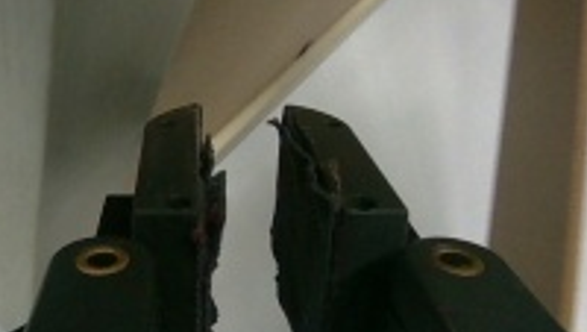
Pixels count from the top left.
Can you tell how far the point at <350, 277> is from the camera? A rough figure will do.
=> About 82 mm
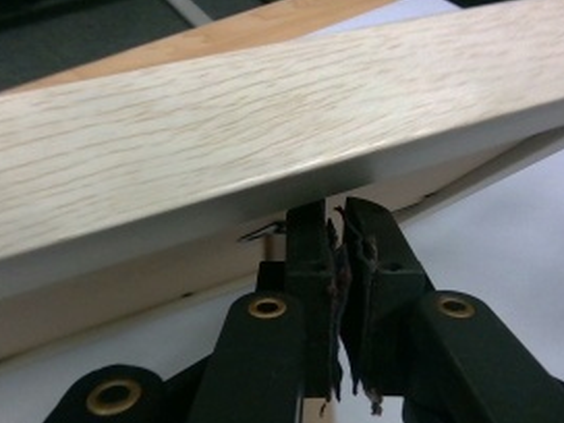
Can you tell how far the point at <488, 27> is from the camera? A rough figure will do.
=> About 118 mm
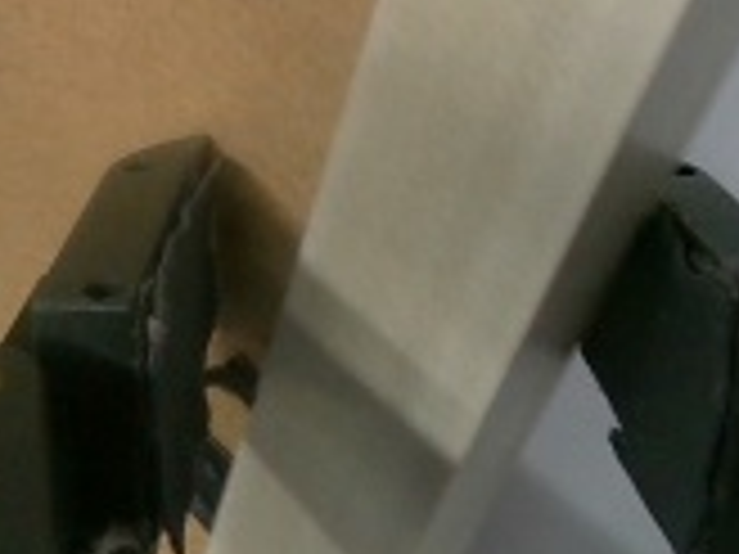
Can you tell how far the point at <254, 299> is from the camera? A rough figure will do.
=> About 108 mm
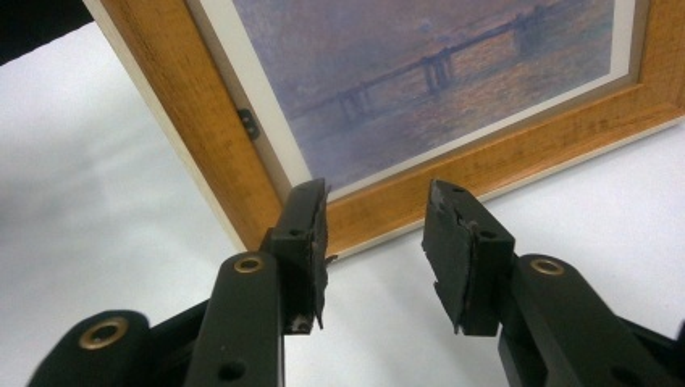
Can you tell how far the point at <81, 62> is from the camera? A rough figure will do.
=> About 374 mm
